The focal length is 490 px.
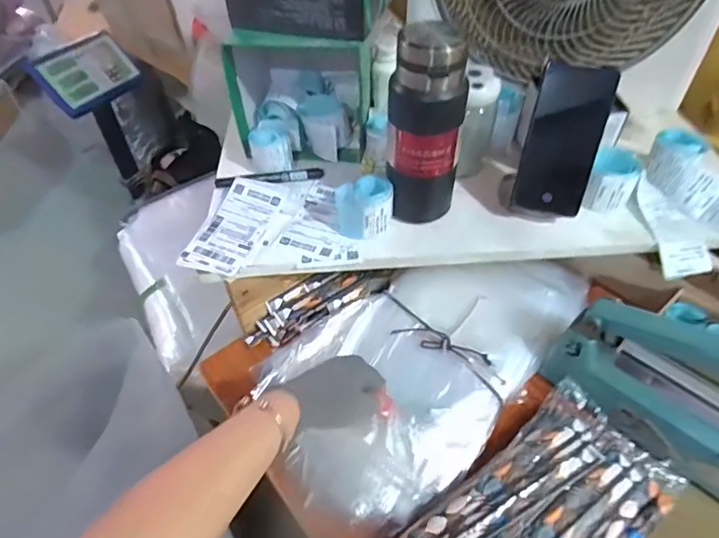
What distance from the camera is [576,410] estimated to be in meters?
0.538

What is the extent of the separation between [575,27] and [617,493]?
1.783 ft

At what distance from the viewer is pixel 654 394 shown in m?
0.503

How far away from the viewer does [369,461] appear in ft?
1.665

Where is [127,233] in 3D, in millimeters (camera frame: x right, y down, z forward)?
(-505, -77, 1060)

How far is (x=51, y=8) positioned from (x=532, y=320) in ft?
7.253

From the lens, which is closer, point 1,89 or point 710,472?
point 710,472

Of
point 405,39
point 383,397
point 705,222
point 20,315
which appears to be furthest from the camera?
point 20,315

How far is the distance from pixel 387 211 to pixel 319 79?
0.283 metres

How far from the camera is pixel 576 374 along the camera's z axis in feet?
1.781

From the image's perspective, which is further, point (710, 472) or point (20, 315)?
point (20, 315)

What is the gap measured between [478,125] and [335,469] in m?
0.445

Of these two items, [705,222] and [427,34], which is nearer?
[427,34]

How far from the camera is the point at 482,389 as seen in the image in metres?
0.547

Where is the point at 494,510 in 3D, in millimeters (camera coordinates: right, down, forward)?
(127, 227, 458)

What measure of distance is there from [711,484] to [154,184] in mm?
1253

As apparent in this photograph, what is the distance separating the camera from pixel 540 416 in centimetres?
53.7

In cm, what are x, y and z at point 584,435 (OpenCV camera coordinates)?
(23.0, 17.0, 49.6)

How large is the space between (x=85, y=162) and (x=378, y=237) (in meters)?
1.433

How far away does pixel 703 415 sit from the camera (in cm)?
47.8

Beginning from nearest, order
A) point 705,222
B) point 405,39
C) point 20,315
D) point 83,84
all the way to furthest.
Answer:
1. point 405,39
2. point 705,222
3. point 83,84
4. point 20,315

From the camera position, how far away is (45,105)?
5.631 feet

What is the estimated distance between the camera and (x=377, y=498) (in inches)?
19.45
